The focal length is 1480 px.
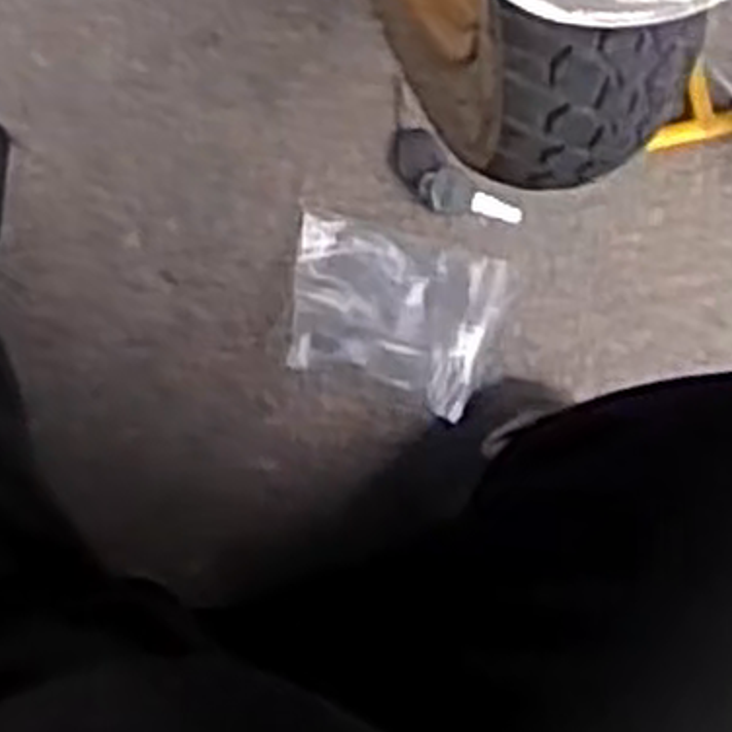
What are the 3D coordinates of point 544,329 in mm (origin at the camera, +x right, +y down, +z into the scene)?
(105, -22, 877)

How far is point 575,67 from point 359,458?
420 mm

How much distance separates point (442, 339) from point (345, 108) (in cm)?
14.5

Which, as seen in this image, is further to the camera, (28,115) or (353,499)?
(353,499)

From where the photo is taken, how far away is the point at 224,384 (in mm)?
853

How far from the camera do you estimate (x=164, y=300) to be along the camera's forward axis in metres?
0.840

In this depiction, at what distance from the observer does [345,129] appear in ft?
2.787

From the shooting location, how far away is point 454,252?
84.9cm

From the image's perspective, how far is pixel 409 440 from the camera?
890mm

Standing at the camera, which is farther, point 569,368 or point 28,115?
point 569,368

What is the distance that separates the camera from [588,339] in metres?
0.876

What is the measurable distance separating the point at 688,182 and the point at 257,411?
11.44 inches

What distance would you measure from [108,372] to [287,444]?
0.367ft

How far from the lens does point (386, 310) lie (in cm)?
85.8

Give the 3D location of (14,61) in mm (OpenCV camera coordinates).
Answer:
(-194, -168, 802)

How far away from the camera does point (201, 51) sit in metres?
0.819

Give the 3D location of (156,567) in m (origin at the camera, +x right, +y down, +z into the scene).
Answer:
(-0.119, 0.114, 0.854)

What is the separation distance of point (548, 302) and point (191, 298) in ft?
0.687

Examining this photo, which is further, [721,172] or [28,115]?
[721,172]

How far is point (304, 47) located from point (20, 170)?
17.5cm

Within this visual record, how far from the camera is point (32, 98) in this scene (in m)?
0.799
